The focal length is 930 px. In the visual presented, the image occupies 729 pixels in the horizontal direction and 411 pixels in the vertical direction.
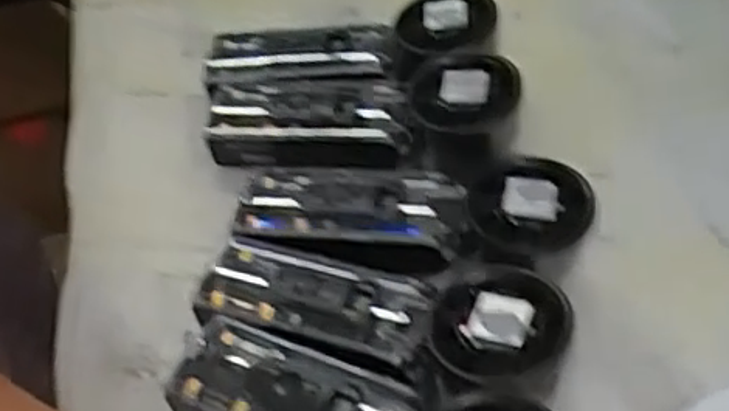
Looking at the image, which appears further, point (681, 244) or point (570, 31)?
point (570, 31)

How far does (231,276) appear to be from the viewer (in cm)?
44.9

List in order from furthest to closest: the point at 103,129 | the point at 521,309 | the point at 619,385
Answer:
the point at 103,129 → the point at 619,385 → the point at 521,309

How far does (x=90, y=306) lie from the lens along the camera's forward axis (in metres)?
0.458

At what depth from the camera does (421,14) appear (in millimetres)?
501

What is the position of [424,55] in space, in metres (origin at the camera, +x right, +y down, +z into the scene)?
(0.032, -0.080, 0.489)

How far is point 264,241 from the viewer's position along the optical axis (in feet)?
1.424

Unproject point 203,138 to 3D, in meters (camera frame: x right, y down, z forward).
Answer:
(-0.086, -0.036, 0.501)

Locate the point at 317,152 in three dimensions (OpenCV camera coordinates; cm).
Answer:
(-2.4, -2.7, 47.1)

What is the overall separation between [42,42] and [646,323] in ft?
3.390

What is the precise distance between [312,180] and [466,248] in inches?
3.54

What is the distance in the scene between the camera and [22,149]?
1.325 meters

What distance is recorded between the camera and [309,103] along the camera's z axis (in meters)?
0.494

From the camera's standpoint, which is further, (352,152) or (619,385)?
(352,152)

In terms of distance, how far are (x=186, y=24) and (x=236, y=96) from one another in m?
0.105

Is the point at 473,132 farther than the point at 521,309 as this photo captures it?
Yes

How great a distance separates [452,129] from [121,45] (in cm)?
24.4

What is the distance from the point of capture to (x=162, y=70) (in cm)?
56.3

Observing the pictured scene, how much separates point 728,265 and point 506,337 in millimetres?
155

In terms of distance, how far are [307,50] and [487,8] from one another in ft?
0.343

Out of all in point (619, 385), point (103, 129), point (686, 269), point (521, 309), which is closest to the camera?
point (521, 309)

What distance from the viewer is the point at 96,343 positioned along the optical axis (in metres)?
0.439

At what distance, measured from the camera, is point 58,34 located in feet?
4.079
